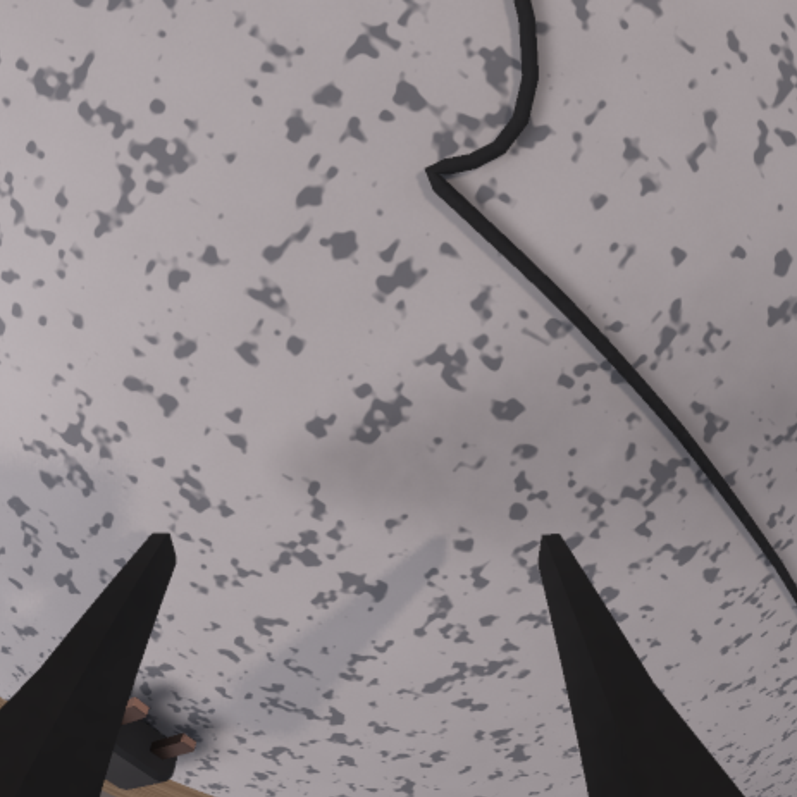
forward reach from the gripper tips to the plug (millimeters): 11
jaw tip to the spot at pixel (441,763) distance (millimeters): 132
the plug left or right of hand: left
